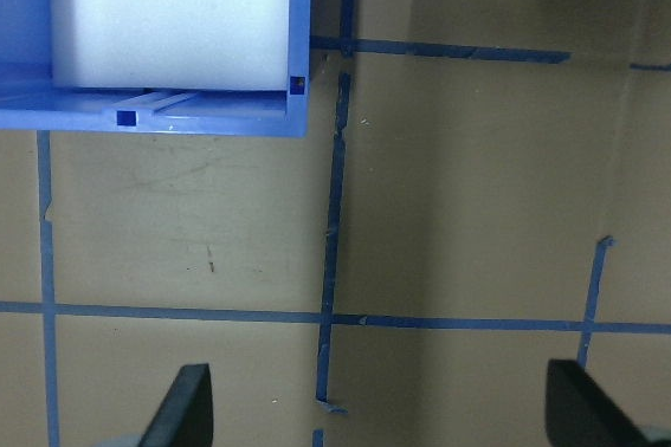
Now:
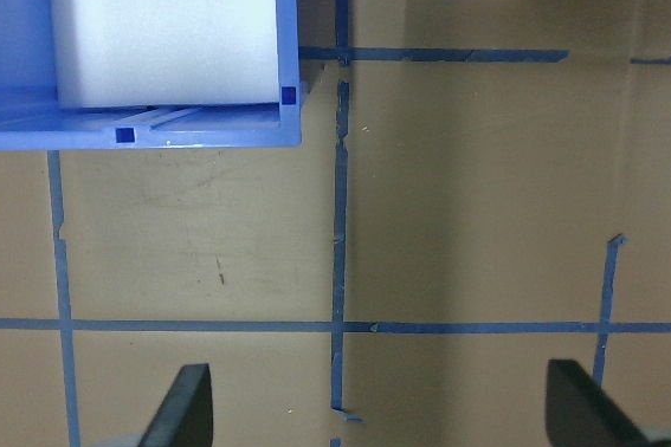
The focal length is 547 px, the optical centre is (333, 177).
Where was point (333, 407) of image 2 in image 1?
[317, 398]
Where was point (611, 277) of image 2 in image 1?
[598, 278]
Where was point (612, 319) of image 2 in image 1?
[596, 319]
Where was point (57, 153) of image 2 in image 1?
[47, 133]
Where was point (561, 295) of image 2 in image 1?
[549, 294]
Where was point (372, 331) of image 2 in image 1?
[360, 324]
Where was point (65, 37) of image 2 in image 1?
[62, 12]
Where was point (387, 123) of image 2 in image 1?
[387, 117]
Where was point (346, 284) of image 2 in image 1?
[337, 276]
